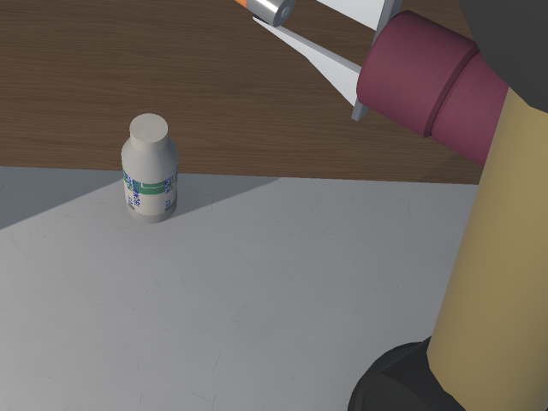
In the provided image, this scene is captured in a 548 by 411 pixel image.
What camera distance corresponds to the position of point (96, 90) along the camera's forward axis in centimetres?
183.8

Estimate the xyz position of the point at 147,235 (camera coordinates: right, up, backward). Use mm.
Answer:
(-115, -27, -570)

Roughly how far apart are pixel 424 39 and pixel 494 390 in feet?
0.673

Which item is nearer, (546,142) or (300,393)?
(546,142)

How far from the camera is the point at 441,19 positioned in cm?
223.2

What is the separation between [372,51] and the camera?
38.5 cm

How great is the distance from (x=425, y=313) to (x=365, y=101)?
0.242 m

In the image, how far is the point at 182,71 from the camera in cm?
192.6

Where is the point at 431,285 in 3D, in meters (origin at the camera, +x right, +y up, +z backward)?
(0.145, -0.074, -0.584)

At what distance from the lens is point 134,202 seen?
0.552 m

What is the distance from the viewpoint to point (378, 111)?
41.0cm

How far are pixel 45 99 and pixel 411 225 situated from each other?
1453mm

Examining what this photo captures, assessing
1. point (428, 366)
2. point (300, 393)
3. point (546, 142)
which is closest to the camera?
point (546, 142)

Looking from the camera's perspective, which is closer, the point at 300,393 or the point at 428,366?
the point at 428,366

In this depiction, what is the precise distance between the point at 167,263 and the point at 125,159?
103mm

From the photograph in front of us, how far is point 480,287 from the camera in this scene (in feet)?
1.019

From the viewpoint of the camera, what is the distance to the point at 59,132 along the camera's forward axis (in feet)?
5.704
